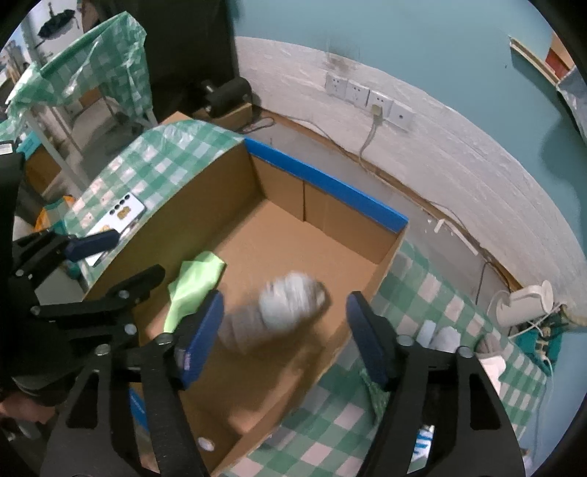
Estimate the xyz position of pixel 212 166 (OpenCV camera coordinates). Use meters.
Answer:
(-0.086, -0.086, 0.255)

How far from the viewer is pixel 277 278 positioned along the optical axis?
0.957 feet

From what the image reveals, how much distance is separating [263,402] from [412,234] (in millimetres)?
731

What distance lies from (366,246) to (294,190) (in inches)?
4.48

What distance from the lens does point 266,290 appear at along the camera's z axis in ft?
0.76

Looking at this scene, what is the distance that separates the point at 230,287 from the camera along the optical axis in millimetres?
289

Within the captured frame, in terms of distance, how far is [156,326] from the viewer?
0.26 meters

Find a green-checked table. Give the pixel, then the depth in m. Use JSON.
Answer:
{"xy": [341, 414], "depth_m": 0.211}

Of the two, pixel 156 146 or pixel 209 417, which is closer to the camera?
pixel 209 417

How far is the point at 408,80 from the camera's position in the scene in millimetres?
466

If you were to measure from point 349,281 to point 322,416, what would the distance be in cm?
18.0

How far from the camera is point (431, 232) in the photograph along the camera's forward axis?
2.363ft

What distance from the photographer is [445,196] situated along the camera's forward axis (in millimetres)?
664

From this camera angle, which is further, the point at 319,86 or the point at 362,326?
the point at 319,86

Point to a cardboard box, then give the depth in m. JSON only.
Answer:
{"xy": [351, 269], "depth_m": 0.287}

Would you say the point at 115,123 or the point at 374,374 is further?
the point at 115,123

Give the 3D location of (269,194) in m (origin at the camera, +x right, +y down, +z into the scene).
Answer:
(-0.021, -0.065, 0.334)

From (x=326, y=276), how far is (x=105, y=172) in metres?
0.52

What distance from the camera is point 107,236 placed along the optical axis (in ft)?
0.49
